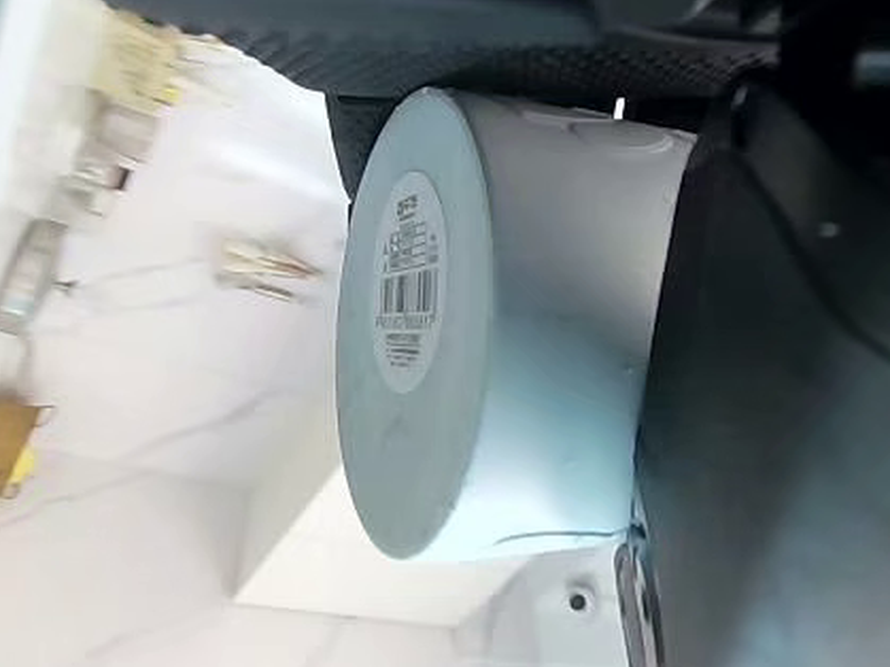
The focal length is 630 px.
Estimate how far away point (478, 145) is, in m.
0.076
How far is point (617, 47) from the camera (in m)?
0.075
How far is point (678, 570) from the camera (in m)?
0.064
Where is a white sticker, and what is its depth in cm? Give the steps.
Pixel: (411, 243)
Edges: (411, 173), (411, 389)
Span in pixels = 389 - 173 = 216 px
Physical span ≈ 3.0 cm
Depth = focal length · physical span / span in pixels = 630 · 3.0 / 216 = 8.8 cm
